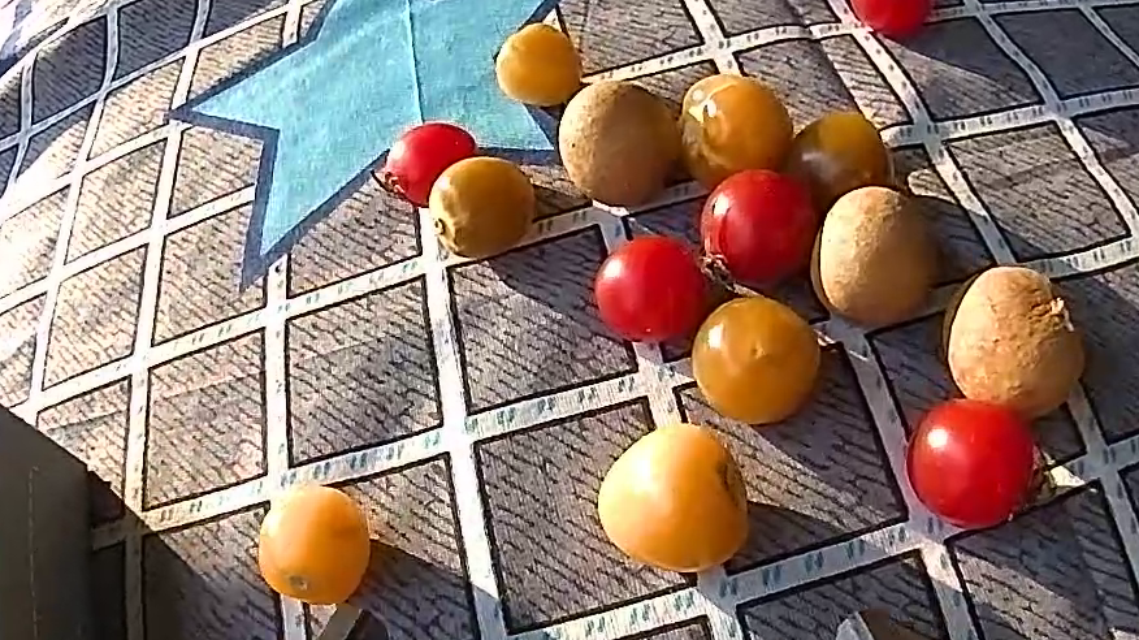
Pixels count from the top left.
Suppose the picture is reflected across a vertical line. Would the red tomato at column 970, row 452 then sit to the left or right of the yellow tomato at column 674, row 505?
left
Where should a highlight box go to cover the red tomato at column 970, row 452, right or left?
right
